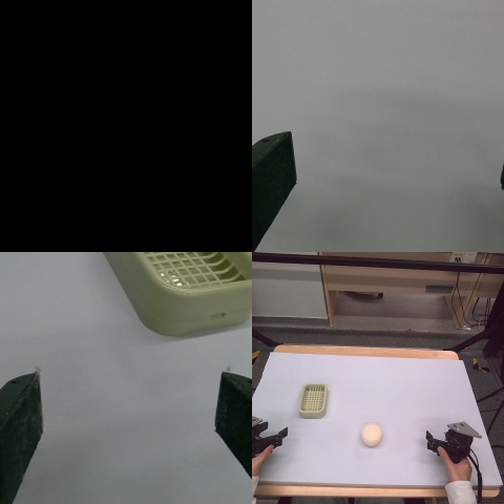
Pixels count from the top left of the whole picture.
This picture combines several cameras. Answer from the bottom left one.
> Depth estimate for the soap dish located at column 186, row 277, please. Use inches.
7.5 inches
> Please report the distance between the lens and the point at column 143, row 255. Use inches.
6.8 inches
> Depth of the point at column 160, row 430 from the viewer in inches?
5.5 inches
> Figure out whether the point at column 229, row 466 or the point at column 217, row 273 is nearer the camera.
the point at column 229, row 466
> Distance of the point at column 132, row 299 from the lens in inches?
7.4 inches
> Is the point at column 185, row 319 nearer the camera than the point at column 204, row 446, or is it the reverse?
the point at column 204, row 446
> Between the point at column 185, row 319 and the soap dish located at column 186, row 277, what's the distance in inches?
1.6 inches
